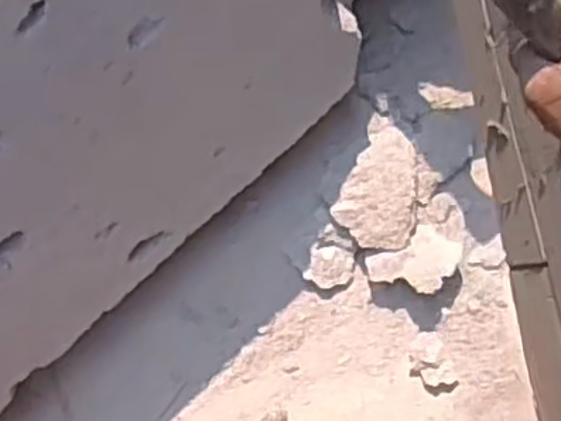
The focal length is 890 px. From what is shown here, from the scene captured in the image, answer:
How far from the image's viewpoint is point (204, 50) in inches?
14.73

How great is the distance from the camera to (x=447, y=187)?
50.9cm

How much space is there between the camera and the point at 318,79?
0.441 m

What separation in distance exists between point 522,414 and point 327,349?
0.119m

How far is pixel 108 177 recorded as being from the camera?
15.14 inches

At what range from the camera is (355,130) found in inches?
19.84

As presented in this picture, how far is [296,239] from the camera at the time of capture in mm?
491

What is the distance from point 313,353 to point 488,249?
117 mm

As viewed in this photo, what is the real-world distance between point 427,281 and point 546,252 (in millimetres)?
722

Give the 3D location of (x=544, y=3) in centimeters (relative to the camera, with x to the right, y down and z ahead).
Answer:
(13.4, -10.4, 44.0)

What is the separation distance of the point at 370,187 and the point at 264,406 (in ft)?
0.441

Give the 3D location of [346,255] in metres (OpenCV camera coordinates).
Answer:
(0.038, 0.025, 0.495)

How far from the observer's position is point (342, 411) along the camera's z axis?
19.46 inches

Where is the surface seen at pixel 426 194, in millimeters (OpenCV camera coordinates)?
(84, -9, 499)

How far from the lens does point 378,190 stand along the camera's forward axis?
0.481 m

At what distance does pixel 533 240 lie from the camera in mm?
1172
